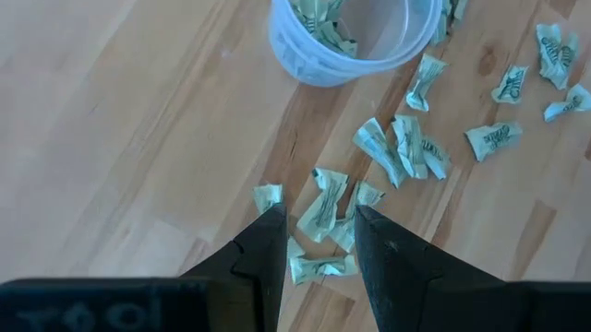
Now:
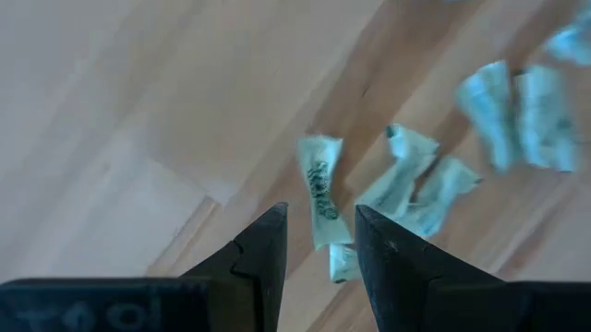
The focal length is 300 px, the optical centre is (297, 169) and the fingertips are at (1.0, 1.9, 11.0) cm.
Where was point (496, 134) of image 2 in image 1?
[386, 162]
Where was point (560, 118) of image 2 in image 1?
[425, 145]
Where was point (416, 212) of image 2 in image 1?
[345, 225]
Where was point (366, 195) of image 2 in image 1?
[302, 219]
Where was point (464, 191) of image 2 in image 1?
[373, 203]
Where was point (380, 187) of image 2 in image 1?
[313, 212]
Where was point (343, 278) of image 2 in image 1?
[302, 282]
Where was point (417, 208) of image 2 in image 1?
[345, 222]
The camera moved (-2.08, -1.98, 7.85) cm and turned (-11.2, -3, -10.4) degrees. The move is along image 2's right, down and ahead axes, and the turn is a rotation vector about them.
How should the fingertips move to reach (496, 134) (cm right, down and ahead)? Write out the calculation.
Same point in image 1: (386, 162)
Lens distortion: small
Without the rotation = (386, 162) rotated by (11.2, 3, 10.4) degrees = (410, 120)
Shift in x = 410 - 496 = -86 px
Pixels from centre = 410 - 297 = 113 px
Depth = (focal length * move right - pixels from centre * move ahead) / shift = (300 * (-2.08) - 113 * 7.85) / (-86) = (-624 - 887.05) / (-86) = -1511.05 / (-86) = 17.6 cm
Right of the camera = (x - centre x) * depth / focal length = (496 - 297) * 17.6 / 300 = 11.7 cm
Down from the camera = (y - centre y) * depth / focal length = (134 - 169) * 17.6 / 300 = -2.1 cm
From the fingertips = (right, down, depth) - fingertips = (11.7, -2.1, 17.6) - (1.0, 1.9, 11.0) = (10.7, -4.0, 6.6) cm
If I closed now, would that point be between the fingertips? no
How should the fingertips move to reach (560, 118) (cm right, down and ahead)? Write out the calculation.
Same point in image 1: (425, 145)
Lens distortion: small
Without the rotation = (425, 145) rotated by (11.2, 3, 10.4) degrees = (456, 110)
Shift in x = 456 - 560 = -104 px
Pixels from centre = 456 - 297 = 159 px
Depth = (focal length * move right - pixels from centre * move ahead) / shift = (300 * (-2.08) - 159 * 7.85) / (-104) = (-624 - 1248.15) / (-104) = -1872.15 / (-104) = 18.0 cm
Right of the camera: about 16.0 cm
Down from the camera: about -3.1 cm
From the fingertips = (right, down, depth) - fingertips = (16.0, -3.1, 18.0) - (1.0, 1.9, 11.0) = (15.0, -5.0, 7.0) cm
If I closed now, would that point be between the fingertips? no
